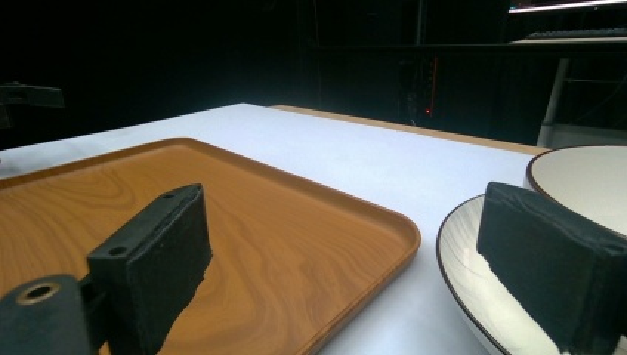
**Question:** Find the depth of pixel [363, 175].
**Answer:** 33.3 cm

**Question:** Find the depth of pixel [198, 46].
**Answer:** 117.0 cm

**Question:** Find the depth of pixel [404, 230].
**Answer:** 22.2 cm

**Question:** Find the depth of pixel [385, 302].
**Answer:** 17.7 cm

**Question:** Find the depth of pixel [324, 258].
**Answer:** 20.8 cm

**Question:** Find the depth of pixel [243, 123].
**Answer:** 56.1 cm

